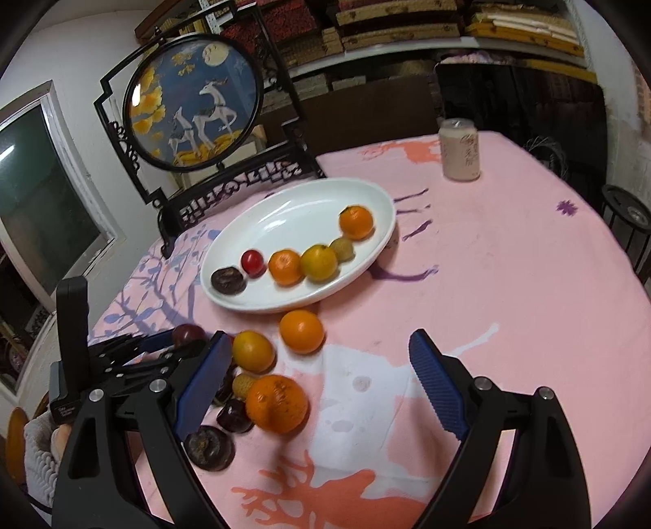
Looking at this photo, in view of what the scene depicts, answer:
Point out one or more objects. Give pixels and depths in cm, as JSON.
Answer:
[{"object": "small pale fruit", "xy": [341, 248], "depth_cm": 25.3}, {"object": "black-framed deer screen", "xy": [195, 106], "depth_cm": 37.9}]

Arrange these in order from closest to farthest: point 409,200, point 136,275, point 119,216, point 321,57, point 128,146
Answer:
point 409,200, point 128,146, point 136,275, point 321,57, point 119,216

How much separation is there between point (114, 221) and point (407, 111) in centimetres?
156.8

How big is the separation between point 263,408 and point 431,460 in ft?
0.381

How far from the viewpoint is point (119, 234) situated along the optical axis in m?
1.044

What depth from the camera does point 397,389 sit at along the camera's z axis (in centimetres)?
15.9

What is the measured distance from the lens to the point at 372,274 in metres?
0.252

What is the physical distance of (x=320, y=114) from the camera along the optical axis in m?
1.020

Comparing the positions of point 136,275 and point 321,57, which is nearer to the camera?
point 136,275

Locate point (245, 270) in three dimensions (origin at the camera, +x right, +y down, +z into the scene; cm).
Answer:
(-9.2, 0.6, 29.1)

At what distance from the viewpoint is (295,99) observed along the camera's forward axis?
0.416 m

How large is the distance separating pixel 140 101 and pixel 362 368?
0.598 m

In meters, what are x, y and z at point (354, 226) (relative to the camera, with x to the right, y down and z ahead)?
(0.036, -0.044, 0.274)

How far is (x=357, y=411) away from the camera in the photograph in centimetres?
15.6

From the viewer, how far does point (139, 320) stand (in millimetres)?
332

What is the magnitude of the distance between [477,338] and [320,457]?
14.5 cm

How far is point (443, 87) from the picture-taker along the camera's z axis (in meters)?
0.729

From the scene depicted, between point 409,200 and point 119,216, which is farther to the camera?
point 119,216
